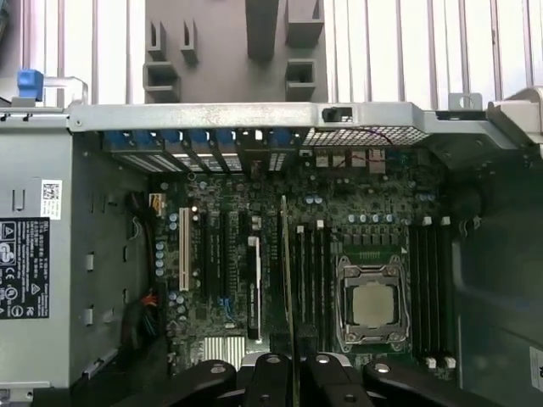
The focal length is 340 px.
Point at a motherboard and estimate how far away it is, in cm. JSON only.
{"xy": [366, 226], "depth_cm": 36.6}
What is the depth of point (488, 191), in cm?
30.8
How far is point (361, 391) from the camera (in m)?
0.094
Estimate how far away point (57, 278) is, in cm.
21.3
